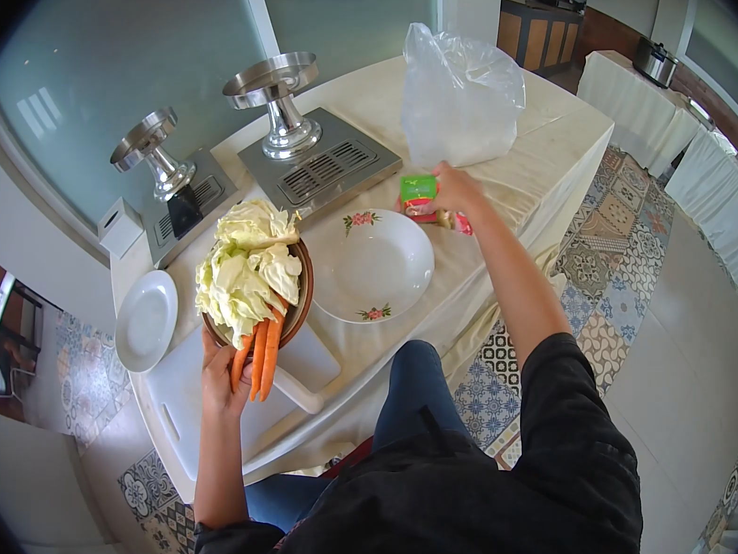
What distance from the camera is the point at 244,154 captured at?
63.1cm

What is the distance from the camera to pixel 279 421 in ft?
1.265

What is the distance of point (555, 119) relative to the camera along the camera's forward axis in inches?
25.26

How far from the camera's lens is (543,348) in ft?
0.917

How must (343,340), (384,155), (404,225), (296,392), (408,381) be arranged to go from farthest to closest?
(408,381)
(384,155)
(404,225)
(343,340)
(296,392)

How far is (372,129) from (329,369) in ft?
1.871

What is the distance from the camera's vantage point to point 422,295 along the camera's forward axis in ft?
1.423

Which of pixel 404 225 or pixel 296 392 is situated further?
pixel 404 225

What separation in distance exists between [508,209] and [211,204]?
0.621m

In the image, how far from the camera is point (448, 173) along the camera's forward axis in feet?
1.455

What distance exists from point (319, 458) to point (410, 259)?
0.761 m

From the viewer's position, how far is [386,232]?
1.576ft

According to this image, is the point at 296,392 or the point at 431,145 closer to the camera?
the point at 296,392

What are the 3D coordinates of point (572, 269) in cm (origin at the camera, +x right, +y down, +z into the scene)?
(100.9, -4.5, 117.7)

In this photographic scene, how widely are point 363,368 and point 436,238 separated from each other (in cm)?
25.3

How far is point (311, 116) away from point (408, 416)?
2.463 feet

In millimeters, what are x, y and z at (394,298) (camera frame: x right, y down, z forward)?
(37, 32, 431)

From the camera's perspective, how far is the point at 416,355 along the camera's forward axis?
0.709 metres

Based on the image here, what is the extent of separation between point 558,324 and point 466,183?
247 mm

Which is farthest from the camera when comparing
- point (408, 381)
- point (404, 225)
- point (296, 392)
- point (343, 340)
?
point (408, 381)

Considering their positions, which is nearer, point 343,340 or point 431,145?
point 343,340

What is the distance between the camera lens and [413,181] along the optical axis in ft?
1.696

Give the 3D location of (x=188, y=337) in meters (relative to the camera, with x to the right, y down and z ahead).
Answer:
(-0.341, 0.110, 0.461)
